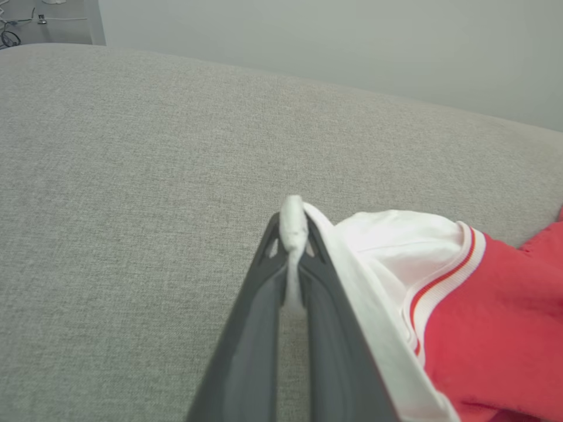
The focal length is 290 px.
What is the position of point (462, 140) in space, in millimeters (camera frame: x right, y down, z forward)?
(222, -87, 344)

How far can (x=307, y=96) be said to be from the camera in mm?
344

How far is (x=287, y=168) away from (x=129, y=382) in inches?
6.99

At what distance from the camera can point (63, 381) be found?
0.13 meters

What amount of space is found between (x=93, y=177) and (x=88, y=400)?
0.14 meters

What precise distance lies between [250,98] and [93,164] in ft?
0.57

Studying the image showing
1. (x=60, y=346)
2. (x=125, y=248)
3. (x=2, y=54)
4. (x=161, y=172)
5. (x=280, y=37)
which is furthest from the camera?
(x=280, y=37)

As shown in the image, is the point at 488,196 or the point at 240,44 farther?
the point at 240,44

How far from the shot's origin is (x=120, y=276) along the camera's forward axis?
0.16m

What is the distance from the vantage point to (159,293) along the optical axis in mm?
160

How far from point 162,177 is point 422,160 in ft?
0.82

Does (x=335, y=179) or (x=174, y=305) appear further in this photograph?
(x=335, y=179)

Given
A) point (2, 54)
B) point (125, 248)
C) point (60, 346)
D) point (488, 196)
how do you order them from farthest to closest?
point (2, 54)
point (488, 196)
point (125, 248)
point (60, 346)

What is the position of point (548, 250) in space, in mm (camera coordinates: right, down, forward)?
(226, 34, 235)

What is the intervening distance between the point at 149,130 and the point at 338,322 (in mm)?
237

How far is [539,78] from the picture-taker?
0.62 m

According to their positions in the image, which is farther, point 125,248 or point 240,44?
point 240,44

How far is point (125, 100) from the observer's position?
0.27 m

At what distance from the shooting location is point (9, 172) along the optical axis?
0.19 meters

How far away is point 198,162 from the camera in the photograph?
22.8cm

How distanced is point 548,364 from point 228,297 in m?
0.20

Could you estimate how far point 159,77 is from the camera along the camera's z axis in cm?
31.1

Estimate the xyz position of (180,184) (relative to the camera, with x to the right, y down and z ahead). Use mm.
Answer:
(-74, -19, 209)
